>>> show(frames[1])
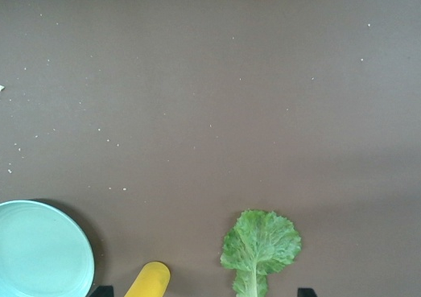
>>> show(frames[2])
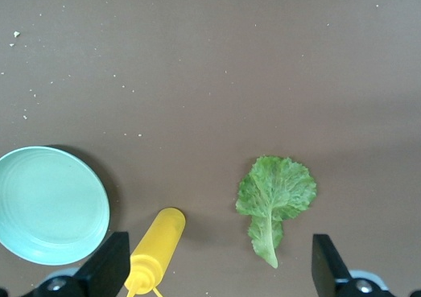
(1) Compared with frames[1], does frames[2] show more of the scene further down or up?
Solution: down
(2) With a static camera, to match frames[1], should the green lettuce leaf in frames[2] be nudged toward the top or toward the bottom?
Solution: toward the bottom
